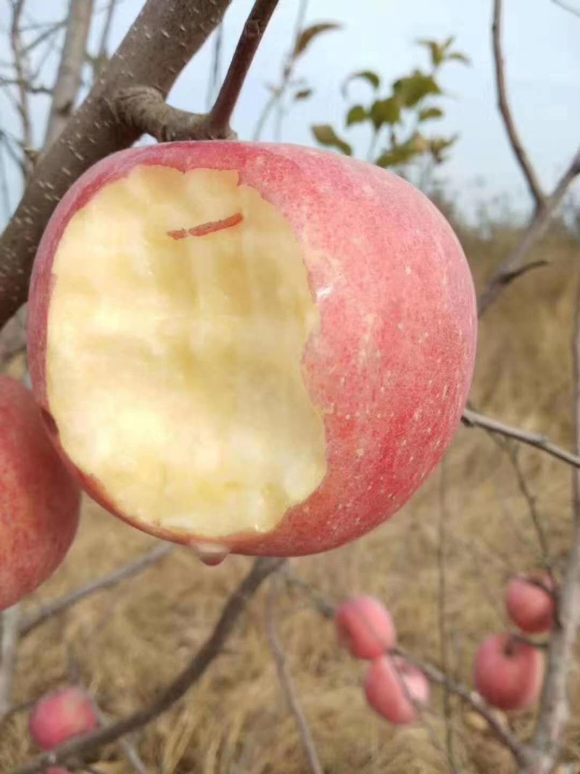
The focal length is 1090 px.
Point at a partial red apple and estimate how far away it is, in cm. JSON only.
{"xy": [249, 343], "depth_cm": 21.6}
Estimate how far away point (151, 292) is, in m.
0.220
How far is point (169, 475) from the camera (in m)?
0.212
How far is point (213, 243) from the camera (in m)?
0.215
